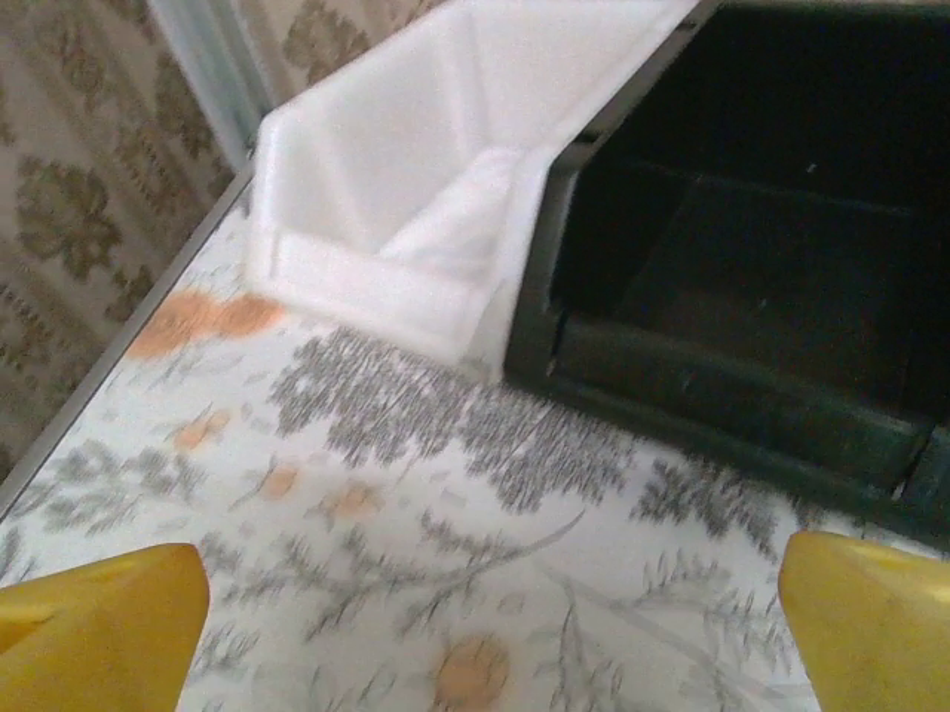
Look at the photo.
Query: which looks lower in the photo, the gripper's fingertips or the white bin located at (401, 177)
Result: the gripper's fingertips
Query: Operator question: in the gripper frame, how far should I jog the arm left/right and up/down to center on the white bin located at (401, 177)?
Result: left: 4.1 cm and up: 2.8 cm
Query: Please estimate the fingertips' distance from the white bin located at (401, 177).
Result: approx 22.7 cm
